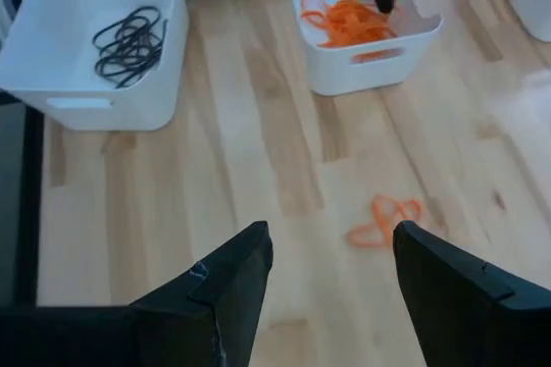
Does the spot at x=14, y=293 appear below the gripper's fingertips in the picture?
Yes.
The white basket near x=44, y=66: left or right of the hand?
Left, I think.
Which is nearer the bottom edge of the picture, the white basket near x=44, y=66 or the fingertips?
The fingertips are nearer the bottom of the picture than the white basket near x=44, y=66.
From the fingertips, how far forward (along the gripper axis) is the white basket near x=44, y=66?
About 26.2 cm, forward only.
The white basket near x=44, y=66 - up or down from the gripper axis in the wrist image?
Head up to aim at the white basket near x=44, y=66.
